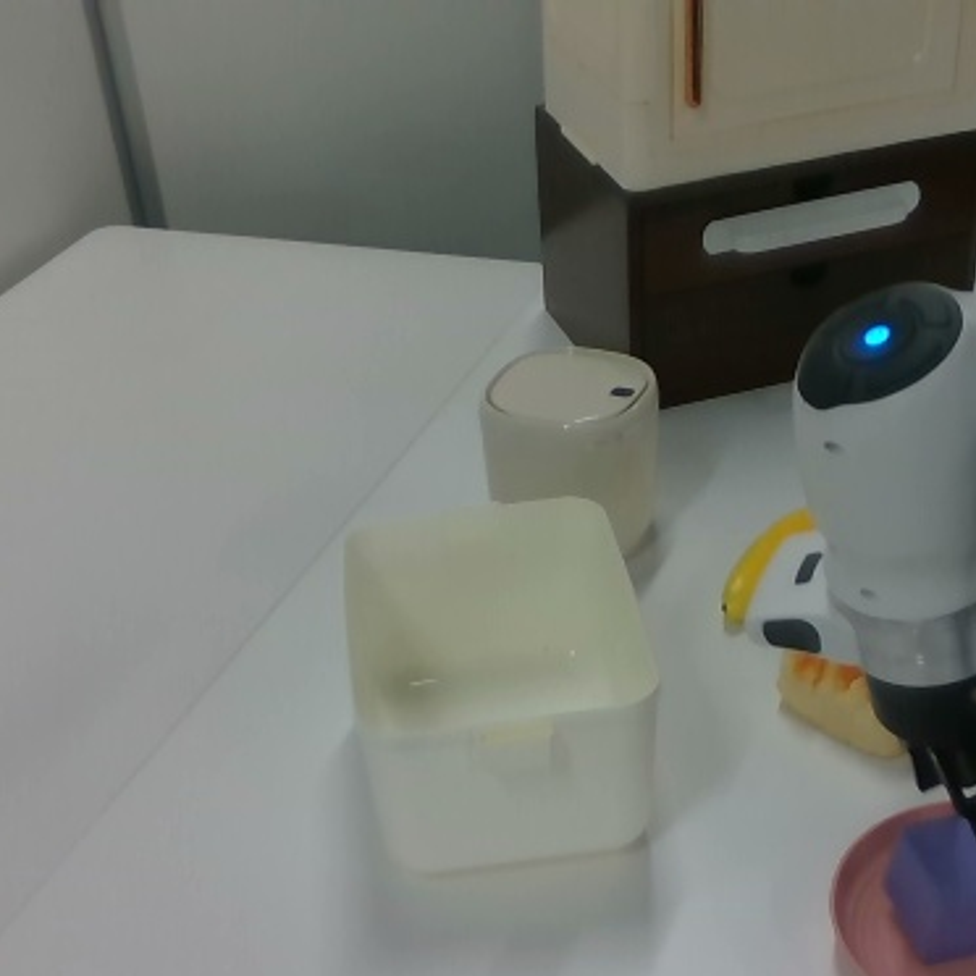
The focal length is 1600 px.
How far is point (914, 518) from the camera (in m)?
0.673
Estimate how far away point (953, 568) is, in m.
0.701
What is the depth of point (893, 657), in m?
0.742
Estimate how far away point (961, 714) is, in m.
0.772
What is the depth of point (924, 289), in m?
0.661
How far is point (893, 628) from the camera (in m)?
0.726
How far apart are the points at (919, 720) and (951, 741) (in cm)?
2.1
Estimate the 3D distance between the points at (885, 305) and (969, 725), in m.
0.224
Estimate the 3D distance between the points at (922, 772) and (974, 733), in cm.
13.2
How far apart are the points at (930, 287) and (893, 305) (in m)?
0.017
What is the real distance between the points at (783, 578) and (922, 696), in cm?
8.8
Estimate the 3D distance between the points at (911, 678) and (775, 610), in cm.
7.3
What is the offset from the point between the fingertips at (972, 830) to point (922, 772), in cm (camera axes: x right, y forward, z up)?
-2.4, 1.5, 3.1
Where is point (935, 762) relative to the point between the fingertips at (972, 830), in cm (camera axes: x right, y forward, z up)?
-4.1, -7.8, 4.5
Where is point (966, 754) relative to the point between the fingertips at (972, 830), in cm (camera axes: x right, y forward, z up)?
-3.2, -10.2, 5.1
